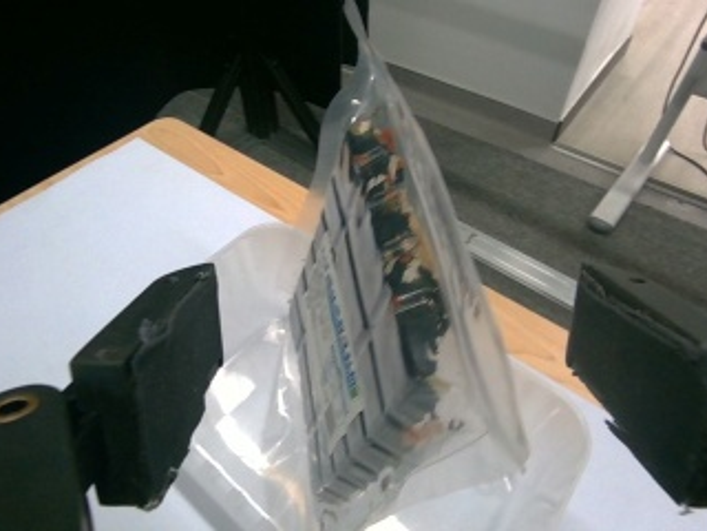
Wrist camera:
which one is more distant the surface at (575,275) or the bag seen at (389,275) My answer is the surface at (575,275).
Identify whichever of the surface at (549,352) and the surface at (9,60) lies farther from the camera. That would be the surface at (9,60).
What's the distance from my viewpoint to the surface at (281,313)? About 38.4cm from the camera.
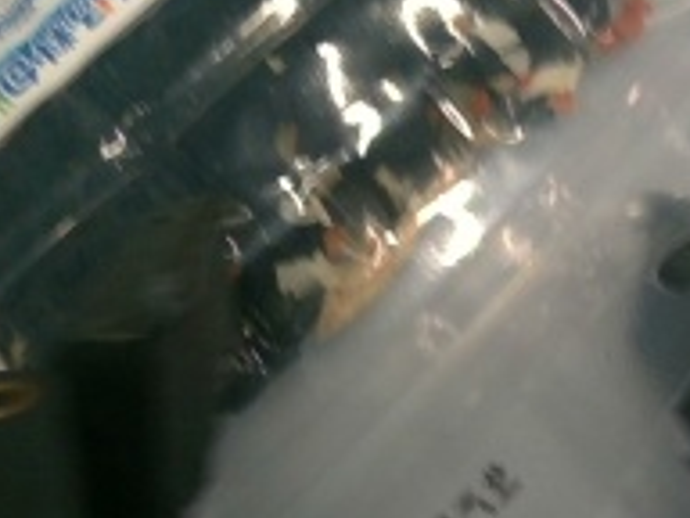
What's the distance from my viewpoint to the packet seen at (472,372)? About 11.7cm from the camera.
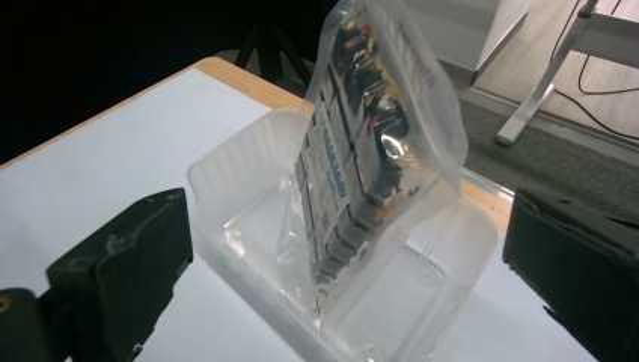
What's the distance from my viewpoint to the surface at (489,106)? About 146.4cm from the camera.
